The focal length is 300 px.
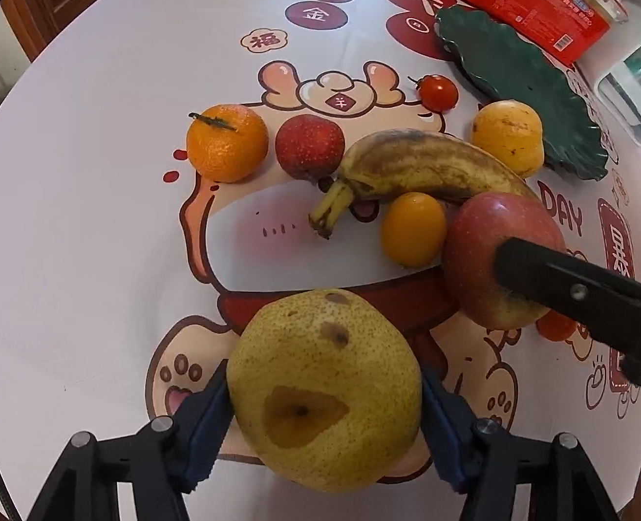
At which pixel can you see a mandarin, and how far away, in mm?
(227, 143), 120 mm

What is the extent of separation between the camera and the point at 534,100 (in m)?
0.224

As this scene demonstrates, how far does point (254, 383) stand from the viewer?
0.270 feet

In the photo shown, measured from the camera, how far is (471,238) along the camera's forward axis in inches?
4.60

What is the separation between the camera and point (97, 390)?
0.360 feet

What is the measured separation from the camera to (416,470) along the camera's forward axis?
0.125 m

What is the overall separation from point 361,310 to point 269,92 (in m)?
0.153

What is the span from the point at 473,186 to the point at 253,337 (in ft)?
0.430

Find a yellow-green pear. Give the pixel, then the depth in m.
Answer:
(325,389), 0.077 m

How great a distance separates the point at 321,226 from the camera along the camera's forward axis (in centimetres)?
13.5

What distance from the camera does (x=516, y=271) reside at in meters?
0.092

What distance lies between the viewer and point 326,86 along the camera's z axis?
17.7cm

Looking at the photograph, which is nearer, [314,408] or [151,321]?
[314,408]

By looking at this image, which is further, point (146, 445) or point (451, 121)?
point (451, 121)

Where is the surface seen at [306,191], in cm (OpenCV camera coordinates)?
(-0.7, -3.6, 15.4)

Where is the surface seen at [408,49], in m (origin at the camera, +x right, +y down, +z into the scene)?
(0.076, -0.188, 0.209)

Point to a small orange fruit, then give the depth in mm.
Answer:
(413, 229), 131 mm

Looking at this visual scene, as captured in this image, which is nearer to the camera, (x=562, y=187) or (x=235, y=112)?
(x=235, y=112)

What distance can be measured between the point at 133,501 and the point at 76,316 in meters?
0.104

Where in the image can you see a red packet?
(532, 10)

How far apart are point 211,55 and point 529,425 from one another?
34.1 cm
